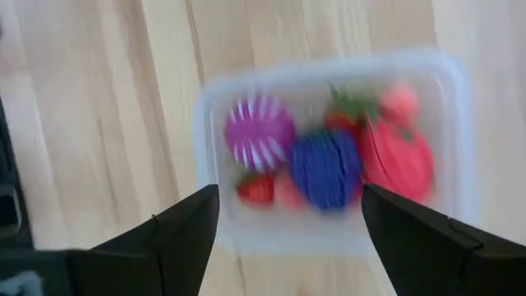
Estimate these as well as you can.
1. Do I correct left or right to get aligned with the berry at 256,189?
Left.
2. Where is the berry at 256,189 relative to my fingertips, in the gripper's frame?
0.016 m left, 0.045 m down, 0.085 m forward.
